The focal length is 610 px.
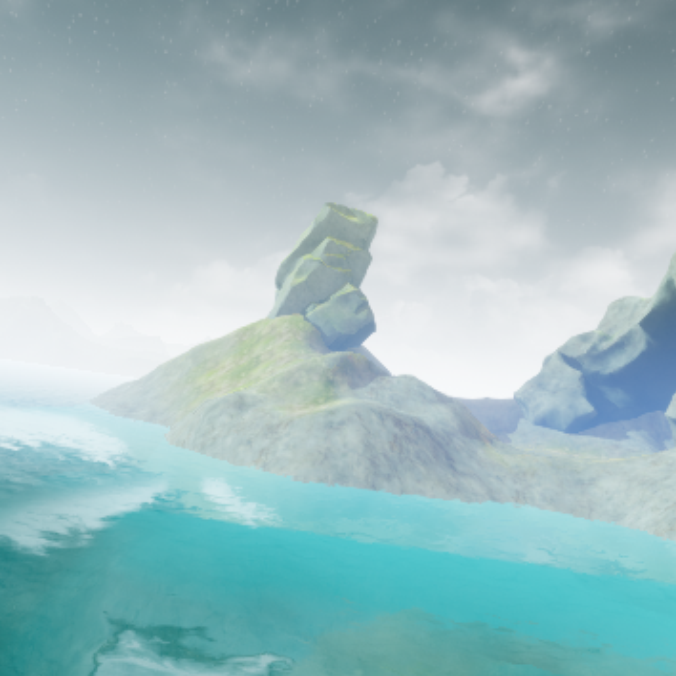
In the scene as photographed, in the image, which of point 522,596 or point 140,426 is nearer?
point 522,596

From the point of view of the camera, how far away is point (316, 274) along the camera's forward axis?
6697 cm

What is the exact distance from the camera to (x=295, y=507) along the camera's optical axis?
30474mm

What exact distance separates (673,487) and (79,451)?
41838mm

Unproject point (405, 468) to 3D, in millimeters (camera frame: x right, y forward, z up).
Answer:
(3641, 35278, -7617)

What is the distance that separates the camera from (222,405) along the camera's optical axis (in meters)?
39.8

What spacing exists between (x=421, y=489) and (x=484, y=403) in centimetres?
3654

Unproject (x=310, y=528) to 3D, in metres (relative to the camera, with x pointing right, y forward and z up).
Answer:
(-1.43, 29.06, -9.33)

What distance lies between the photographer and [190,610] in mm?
23112

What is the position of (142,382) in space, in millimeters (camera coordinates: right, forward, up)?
(-21994, 65500, -5169)

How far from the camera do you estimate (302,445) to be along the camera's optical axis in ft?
115

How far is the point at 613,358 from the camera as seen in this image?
66890 millimetres

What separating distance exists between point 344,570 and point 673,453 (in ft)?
76.8

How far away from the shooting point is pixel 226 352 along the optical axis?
62.1m

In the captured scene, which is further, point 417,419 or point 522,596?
point 417,419

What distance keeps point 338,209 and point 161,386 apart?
2821 centimetres

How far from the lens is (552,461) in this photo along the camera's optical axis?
4135cm

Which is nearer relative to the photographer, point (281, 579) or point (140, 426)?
point (281, 579)

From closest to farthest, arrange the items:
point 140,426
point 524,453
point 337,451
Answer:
point 337,451, point 524,453, point 140,426

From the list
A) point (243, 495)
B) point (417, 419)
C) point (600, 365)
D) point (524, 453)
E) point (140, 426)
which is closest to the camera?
point (243, 495)

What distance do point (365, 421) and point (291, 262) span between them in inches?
1400

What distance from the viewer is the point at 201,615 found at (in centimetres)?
2294

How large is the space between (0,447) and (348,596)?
132ft
